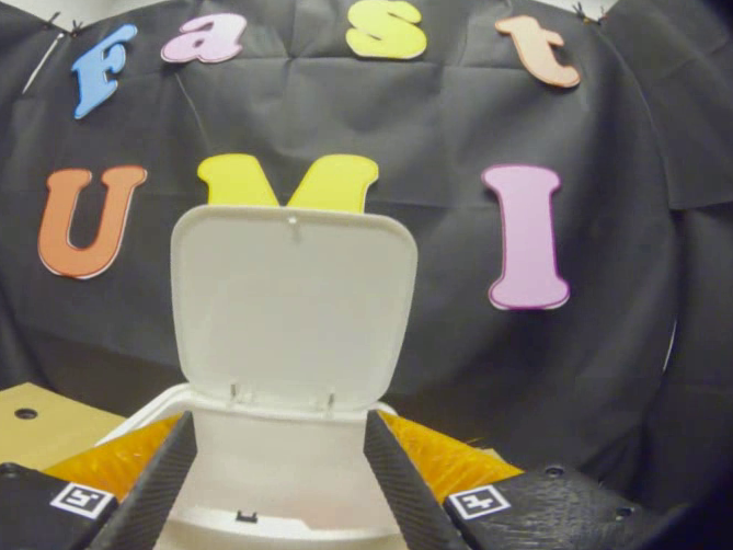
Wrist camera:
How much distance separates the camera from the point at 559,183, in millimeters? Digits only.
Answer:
600
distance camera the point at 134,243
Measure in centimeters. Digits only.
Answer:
59.0
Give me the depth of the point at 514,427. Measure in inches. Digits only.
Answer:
24.5
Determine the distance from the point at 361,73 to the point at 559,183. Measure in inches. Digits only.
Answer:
19.3
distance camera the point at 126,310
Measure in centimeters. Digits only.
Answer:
57.8
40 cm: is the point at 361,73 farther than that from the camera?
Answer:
Yes.
